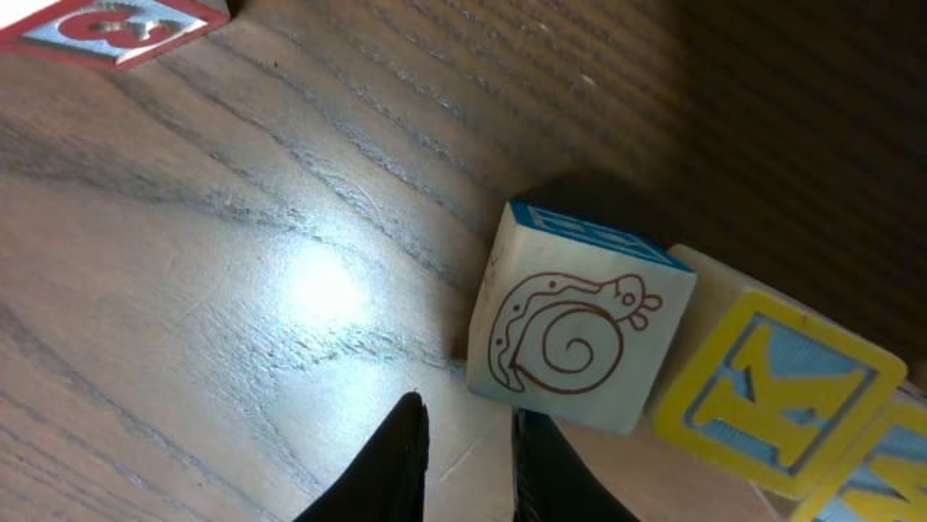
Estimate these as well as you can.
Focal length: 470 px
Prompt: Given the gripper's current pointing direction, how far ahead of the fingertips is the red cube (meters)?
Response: 0.019 m

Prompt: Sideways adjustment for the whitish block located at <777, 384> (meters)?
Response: 0.051 m to the right

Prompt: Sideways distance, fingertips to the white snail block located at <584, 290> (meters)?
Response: 0.020 m to the right

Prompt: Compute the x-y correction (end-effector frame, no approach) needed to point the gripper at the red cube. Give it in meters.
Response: 0.064 m to the left, then 0.073 m up

